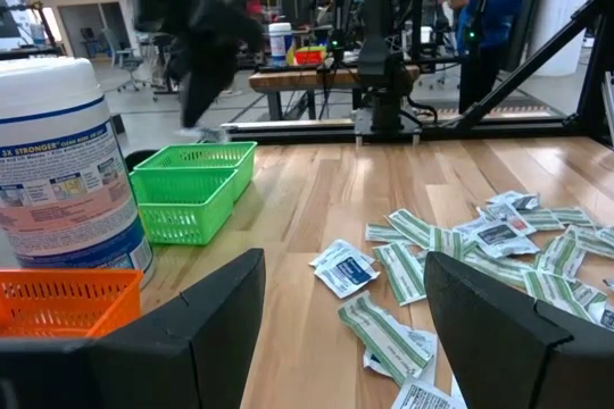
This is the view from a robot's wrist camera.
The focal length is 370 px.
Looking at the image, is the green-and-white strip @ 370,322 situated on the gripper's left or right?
right
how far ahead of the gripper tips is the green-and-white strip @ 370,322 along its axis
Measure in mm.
159 millimetres
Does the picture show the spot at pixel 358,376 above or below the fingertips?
below
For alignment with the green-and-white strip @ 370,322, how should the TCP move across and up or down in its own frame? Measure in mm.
32 millimetres to the right; 138 millimetres down
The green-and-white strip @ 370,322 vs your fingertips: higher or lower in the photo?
lower
